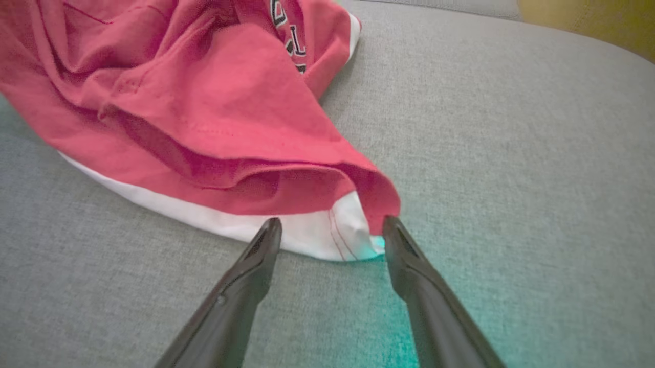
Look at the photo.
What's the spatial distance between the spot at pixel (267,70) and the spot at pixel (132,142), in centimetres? 7.5 centimeters.
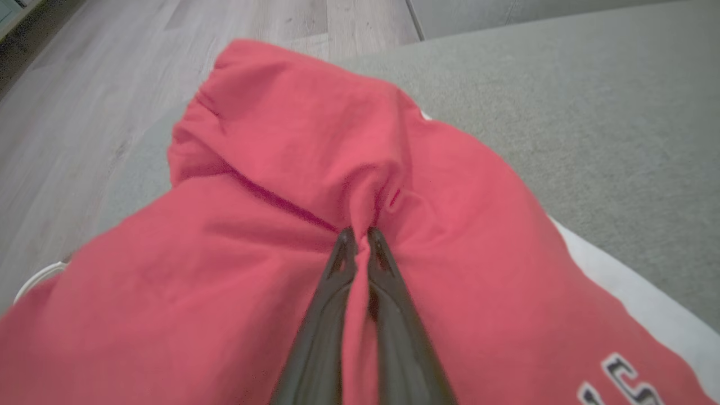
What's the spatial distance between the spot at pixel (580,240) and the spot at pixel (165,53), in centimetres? 139.6 centimeters.
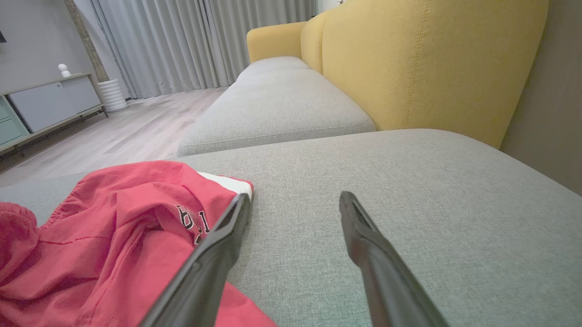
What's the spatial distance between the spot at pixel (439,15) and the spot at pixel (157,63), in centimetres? 379.3 centimeters.
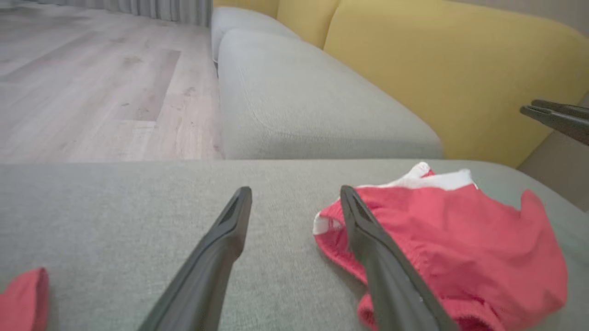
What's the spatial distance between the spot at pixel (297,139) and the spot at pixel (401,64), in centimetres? 62.9 centimeters.
